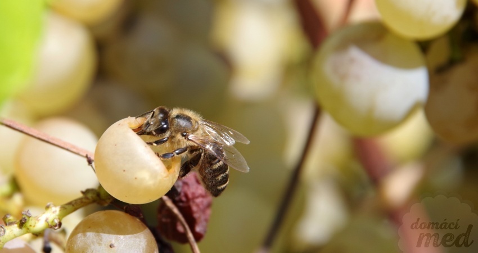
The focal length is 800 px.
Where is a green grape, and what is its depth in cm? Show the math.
Position in the image: (369, 77)
Edges: (315, 57), (425, 100)
Apparent span = sqrt((425 - 315)^2 + (100 - 57)^2) = 118 px
True span ≈ 1.5 cm
Depth = focal length * true span / apparent span = 800 * 1.5 / 118 = 10.2 cm
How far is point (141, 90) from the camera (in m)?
0.12
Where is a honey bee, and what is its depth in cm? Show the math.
Position in the image: (195, 144)
Edges: (141, 114), (247, 171)
Apparent span = sqrt((247 - 141)^2 + (171 - 114)^2) = 120 px
True span ≈ 1.4 cm
Depth = focal length * true span / apparent span = 800 * 1.4 / 120 = 9.3 cm
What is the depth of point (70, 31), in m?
0.11
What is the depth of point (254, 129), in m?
0.13
